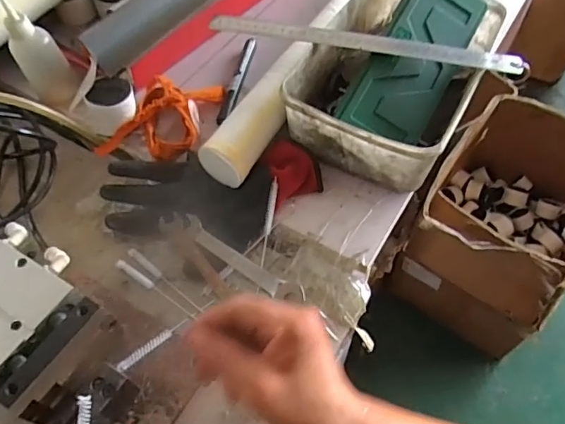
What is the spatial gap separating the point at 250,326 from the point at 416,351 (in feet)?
3.097

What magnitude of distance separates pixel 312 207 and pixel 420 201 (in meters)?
0.577

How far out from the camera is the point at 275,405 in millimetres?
302

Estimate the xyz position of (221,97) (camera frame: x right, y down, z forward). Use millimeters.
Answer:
(-71, -135, 578)

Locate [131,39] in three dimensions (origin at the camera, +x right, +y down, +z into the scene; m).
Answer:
(-0.161, -0.185, 0.532)

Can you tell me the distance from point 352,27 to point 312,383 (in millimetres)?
442

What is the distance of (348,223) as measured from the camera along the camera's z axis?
1.575 feet

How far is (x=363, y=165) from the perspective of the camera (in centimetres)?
49.1

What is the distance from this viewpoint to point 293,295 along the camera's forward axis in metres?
0.445

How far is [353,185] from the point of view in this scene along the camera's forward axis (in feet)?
1.664

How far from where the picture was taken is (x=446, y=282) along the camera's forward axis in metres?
1.040

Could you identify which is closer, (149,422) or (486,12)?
(149,422)

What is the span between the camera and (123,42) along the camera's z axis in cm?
52.6

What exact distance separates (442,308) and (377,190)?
2.339 ft

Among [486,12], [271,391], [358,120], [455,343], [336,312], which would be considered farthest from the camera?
[455,343]

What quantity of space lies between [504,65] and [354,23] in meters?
0.190

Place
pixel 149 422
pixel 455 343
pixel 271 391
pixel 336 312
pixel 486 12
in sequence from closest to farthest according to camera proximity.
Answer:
pixel 271 391 → pixel 149 422 → pixel 336 312 → pixel 486 12 → pixel 455 343

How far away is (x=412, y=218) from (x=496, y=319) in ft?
0.917

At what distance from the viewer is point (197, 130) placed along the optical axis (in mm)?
528

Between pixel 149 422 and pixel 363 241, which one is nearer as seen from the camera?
pixel 149 422

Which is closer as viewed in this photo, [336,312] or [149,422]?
[149,422]

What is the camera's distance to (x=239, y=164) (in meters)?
0.484

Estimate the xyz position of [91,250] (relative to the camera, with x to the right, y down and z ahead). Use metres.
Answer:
(-0.191, 0.039, 0.497)
